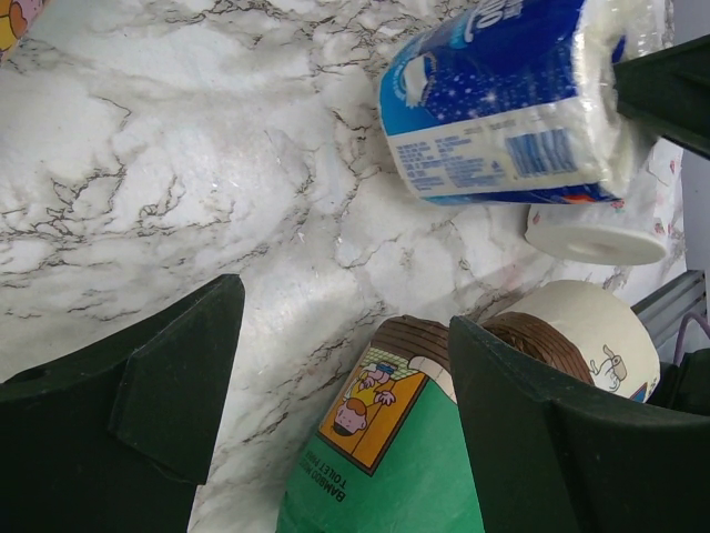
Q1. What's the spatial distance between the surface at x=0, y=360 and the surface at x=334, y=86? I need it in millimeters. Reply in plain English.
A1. distance from the surface at x=0, y=360 to the surface at x=334, y=86 is roughly 226mm

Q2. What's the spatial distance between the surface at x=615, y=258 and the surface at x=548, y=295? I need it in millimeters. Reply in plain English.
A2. distance from the surface at x=615, y=258 to the surface at x=548, y=295 is roughly 91mm

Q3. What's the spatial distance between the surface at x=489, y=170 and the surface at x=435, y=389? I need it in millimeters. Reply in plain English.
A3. distance from the surface at x=489, y=170 to the surface at x=435, y=389 is roughly 113mm

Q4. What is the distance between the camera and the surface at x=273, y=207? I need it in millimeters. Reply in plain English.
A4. The distance between the camera and the surface at x=273, y=207 comes out to 253mm.

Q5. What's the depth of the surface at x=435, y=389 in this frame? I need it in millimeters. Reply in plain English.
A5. The range from the camera to the surface at x=435, y=389 is 218mm.

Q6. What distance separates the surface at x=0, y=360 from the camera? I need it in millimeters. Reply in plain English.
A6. The camera depth at the surface at x=0, y=360 is 182mm.

